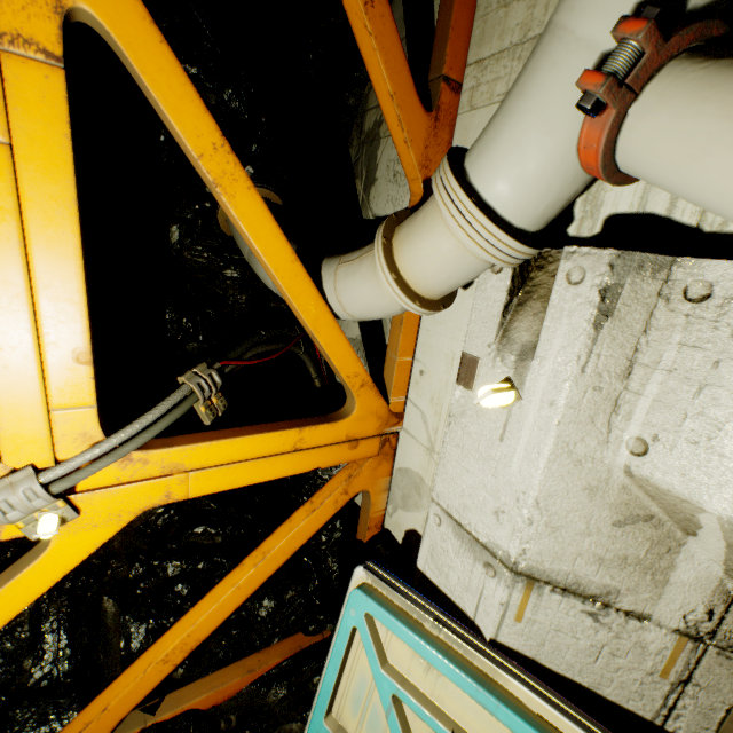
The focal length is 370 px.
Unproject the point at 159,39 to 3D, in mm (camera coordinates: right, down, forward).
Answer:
(-919, -1453, 1629)

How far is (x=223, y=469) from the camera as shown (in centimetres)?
246

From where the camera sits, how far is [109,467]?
2.08m

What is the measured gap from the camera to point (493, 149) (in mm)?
1490

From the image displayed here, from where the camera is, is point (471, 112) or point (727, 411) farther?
point (471, 112)

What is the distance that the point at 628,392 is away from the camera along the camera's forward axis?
150 centimetres

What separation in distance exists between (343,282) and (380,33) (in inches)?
56.0

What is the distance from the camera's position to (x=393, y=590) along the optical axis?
84.8 inches

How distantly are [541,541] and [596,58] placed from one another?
6.41 feet

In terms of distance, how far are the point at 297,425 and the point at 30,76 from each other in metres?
2.20

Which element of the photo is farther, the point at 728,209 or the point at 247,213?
the point at 247,213

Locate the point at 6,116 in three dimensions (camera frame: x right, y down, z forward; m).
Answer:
(-1.45, -1.00, 1.47)

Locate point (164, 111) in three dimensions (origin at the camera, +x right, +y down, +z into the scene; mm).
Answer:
(-946, -1192, 1715)

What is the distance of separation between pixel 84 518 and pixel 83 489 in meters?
0.19

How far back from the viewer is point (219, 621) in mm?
2867

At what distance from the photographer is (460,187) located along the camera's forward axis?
154 cm

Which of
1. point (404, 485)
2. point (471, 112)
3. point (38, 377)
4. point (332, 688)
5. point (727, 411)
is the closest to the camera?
point (727, 411)

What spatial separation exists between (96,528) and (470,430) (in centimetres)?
225

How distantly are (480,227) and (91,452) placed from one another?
2.24m

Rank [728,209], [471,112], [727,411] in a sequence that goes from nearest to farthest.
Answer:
[728,209] < [727,411] < [471,112]

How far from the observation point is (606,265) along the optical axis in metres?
1.43

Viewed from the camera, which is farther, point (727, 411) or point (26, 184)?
point (26, 184)

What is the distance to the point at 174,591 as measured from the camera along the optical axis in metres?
3.46
